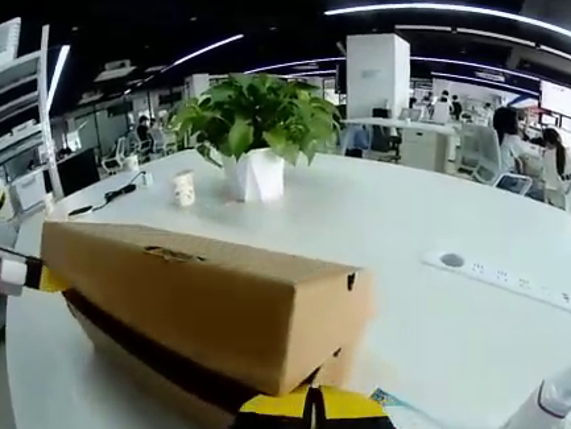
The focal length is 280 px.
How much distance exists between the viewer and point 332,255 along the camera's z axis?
0.415 metres

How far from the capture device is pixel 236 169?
2.069 ft

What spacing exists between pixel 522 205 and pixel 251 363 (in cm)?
86.6

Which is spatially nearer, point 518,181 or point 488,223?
point 488,223

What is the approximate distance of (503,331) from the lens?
0.742 ft

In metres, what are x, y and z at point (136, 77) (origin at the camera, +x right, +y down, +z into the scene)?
(-3.430, -3.246, 5.148)

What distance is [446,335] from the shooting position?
0.242 metres

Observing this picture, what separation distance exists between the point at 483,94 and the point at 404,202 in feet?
22.018

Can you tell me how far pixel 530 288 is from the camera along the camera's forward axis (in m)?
0.282

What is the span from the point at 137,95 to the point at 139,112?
1.403 feet

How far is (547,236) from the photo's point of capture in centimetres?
41.6

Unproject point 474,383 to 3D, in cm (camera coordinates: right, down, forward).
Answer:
(17.6, 15.3, 17.9)

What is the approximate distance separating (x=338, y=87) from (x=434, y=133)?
11.741 feet

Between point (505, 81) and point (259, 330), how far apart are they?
7.390m

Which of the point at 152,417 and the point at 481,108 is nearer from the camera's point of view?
the point at 152,417

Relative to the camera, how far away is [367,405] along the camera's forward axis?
79 mm

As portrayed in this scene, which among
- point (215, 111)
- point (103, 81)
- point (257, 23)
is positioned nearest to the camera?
point (215, 111)

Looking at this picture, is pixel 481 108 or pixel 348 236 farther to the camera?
pixel 481 108

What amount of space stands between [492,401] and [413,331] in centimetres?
11.9

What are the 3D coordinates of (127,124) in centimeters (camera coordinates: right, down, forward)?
(-357.9, -213.8, 533.5)

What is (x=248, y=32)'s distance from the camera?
4.561 m

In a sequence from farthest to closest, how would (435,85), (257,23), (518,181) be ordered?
(435,85) > (257,23) > (518,181)

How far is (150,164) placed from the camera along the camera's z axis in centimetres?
142.8
